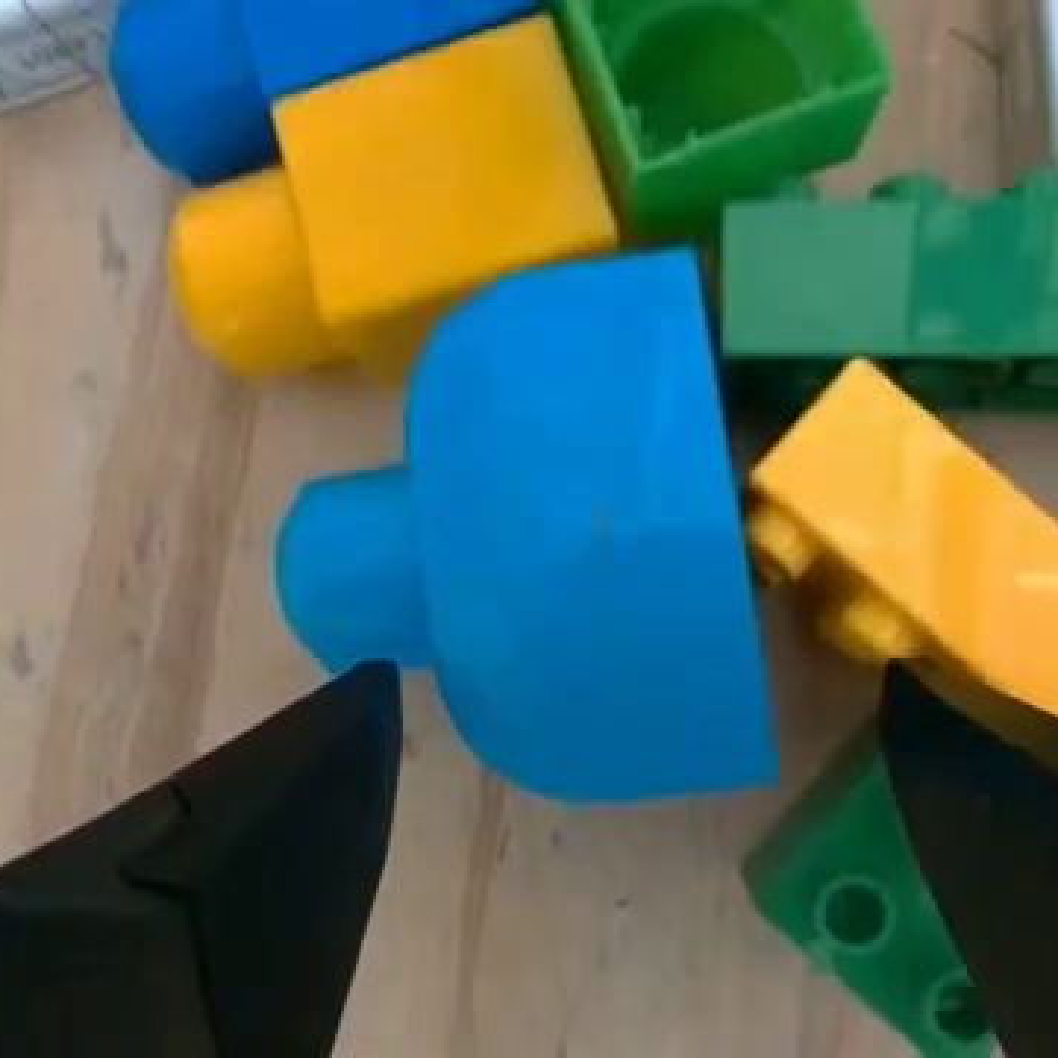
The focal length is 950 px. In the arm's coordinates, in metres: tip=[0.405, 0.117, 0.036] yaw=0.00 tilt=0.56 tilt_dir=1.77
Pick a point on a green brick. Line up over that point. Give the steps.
Green brick: at (1050, 298)
Going straight down, the gripper lands at: (640, 695)
Gap right in the picture ≈ 0.048 m
Gap up in the picture ≈ 0.046 m
Picture right, in the arm's axes = (cos(yaw), sin(yaw)) = (cos(0.00), sin(0.00)) = (1.000, 0.000)
Picture up, in the arm's axes = (-sin(yaw), cos(yaw)) = (0.000, 1.000)
Move = gap right × picture right + gap up × picture up = 0.048 × (1.000, 0.000) + 0.046 × (0.000, 1.000) = (0.048, 0.046) m
Target = tip + move = (0.405, 0.117) + (0.048, 0.046) = (0.453, 0.163) m
Distance to move = √(0.048² + 0.046²) = 0.066 m
Lined up before moving (within 0.02 m)? 0.066 ≥ 0.02, so no
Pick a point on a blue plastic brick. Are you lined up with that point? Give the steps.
Blue plastic brick: at (521, 562)
Going straight down, the gripper lands at: (640, 695)
Gap right in the picture ≈ -0.013 m
Gap up in the picture ≈ 0.015 m
Picture right, in the arm's axes = (cos(yaw), sin(yaw)) = (cos(0.00), sin(0.00)) = (1.000, 0.000)
Picture up, in the arm's axes = (-sin(yaw), cos(yaw)) = (0.000, 1.000)
Move = gap right × picture right + gap up × picture up = -0.013 × (1.000, 0.000) + 0.015 × (0.000, 1.000) = (-0.013, 0.015) m
Target = tip + move = (0.405, 0.117) + (-0.013, 0.015) = (0.392, 0.132) m
Distance to move = √((-0.013)² + 0.015²) = 0.01985 m
Lined up (within 0.02 m)? 0.01985 < 0.02, so yes
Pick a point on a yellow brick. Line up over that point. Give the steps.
Yellow brick: at (950, 577)
Going straight down, the gripper lands at: (640, 695)
Gap right in the picture ≈ 0.034 m
Gap up in the picture ≈ 0.013 m
Picture right, in the arm's axes = (cos(yaw), sin(yaw)) = (cos(0.00), sin(0.00)) = (1.000, 0.000)
Picture up, in the arm's axes = (-sin(yaw), cos(yaw)) = (0.000, 1.000)
Move = gap right × picture right + gap up × picture up = 0.034 × (1.000, 0.000) + 0.013 × (0.000, 1.000) = (0.034, 0.013) m
Target = tip + move = (0.405, 0.117) + (0.034, 0.013) = (0.439, 0.130) m
Distance to move = √(0.034² + 0.013²) = 0.036 m
Lined up before moving (within 0.02 m)? 0.036 ≥ 0.02, so no
